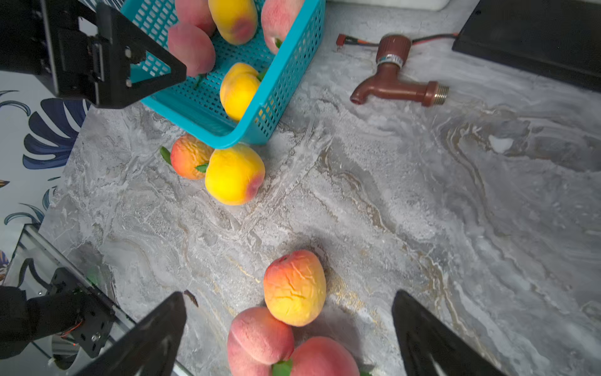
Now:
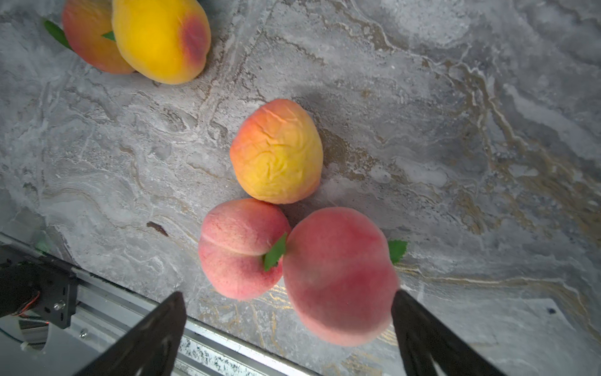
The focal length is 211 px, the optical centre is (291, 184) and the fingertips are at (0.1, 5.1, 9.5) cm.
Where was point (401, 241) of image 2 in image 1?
[372, 374]
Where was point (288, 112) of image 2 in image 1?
[307, 270]
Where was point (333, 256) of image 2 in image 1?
out of view
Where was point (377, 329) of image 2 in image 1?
out of view
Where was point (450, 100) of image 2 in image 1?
[418, 279]
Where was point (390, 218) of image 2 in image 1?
[368, 351]
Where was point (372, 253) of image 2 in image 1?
out of view
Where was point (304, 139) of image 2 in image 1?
[314, 292]
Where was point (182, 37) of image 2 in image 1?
[248, 188]
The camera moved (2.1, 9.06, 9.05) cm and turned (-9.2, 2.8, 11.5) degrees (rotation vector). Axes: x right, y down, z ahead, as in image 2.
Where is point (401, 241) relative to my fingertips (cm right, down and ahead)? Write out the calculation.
Same point in image 1: (372, 374)
Lens distortion: small, but non-square pixels can throw off triangulation
Depth by eye ~ 16.3 cm
Right of the camera ~ 8.5 cm
Down from the camera ~ 4.1 cm
Offset = (right, down, depth) - fingertips = (8.5, 4.1, 16.3) - (0.1, 5.1, 9.5) = (8.4, -1.0, 6.8) cm
Would closing now pinch that exact spot? no
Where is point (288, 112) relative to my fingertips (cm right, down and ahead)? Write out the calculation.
Same point in image 1: (307, 270)
Lens distortion: small, but non-square pixels can throw off triangulation
Depth by eye ~ 14.4 cm
Right of the camera ~ -0.2 cm
Down from the camera ~ -4.6 cm
Offset = (right, down, depth) - fingertips = (-0.2, -4.6, 14.4) - (0.1, 5.1, 9.5) = (-0.3, -9.7, 4.9) cm
Would closing now pinch that exact spot? no
